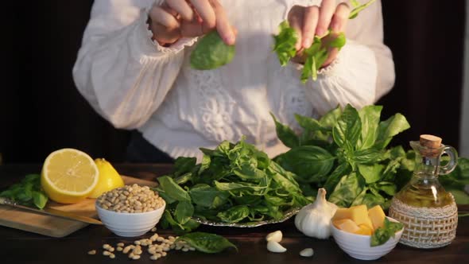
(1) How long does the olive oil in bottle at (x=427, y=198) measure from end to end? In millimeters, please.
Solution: 124 millimeters.
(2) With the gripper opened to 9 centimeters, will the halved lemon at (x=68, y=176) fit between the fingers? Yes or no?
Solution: Yes.
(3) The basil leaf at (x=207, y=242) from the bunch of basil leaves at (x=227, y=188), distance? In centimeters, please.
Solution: 7.5 centimeters.
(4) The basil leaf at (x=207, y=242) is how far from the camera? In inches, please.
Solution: 47.2 inches.
